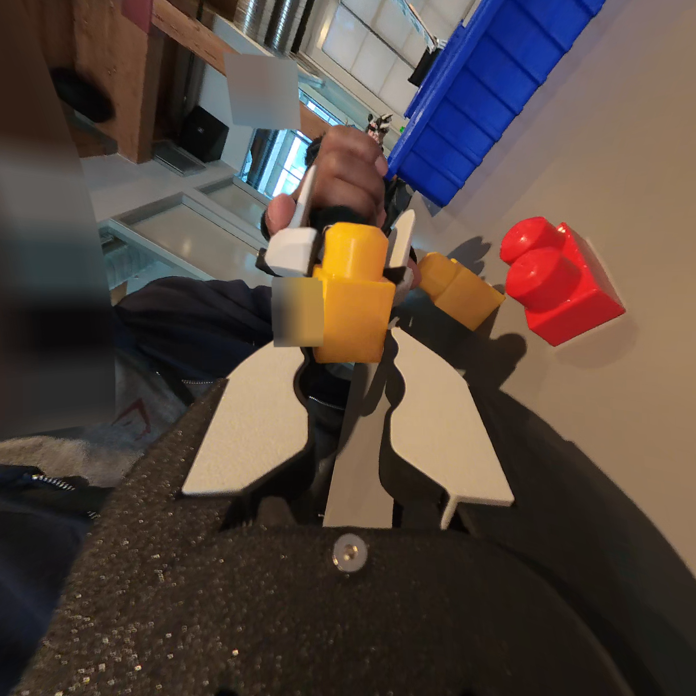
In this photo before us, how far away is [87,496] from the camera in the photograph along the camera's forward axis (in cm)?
22.1

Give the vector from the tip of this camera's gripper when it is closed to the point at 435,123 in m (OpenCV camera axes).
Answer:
(0.111, -0.279, 0.229)

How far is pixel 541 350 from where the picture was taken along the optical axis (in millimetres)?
153

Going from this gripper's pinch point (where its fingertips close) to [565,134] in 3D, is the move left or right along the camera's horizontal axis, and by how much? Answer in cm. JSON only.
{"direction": "right", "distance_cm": 17.7}

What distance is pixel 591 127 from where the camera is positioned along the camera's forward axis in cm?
21.4

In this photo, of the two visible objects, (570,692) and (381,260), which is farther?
(381,260)

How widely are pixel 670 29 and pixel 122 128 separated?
12.963 feet

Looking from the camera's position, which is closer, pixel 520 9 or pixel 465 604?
pixel 465 604

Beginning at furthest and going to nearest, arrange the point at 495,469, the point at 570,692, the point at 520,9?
the point at 520,9 > the point at 495,469 > the point at 570,692

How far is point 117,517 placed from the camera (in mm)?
57

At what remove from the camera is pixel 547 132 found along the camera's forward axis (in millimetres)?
269

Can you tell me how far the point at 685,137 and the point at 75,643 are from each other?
26.9 centimetres

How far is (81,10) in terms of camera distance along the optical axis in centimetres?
230.1

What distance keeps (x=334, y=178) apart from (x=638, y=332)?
0.186 metres

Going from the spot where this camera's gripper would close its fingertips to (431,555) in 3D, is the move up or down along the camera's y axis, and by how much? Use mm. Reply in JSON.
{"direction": "down", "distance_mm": 44}

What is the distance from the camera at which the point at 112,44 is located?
241.4 centimetres

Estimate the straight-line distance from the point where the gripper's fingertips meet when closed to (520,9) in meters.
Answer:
0.430

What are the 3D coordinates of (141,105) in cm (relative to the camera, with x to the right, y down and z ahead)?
(-187.4, -220.6, 265.5)

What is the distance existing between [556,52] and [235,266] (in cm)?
291.3

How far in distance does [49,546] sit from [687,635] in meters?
0.325

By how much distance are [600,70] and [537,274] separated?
0.847ft

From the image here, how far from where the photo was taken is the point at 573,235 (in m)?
0.152

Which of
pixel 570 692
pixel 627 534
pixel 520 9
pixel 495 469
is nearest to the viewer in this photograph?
pixel 570 692

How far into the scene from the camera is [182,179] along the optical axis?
3.209 metres

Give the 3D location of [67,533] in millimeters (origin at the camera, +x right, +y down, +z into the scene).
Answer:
(-201, 132, 209)

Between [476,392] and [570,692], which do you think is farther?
[476,392]

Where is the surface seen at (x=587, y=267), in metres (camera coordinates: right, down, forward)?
(0.108, -0.036, 0.132)
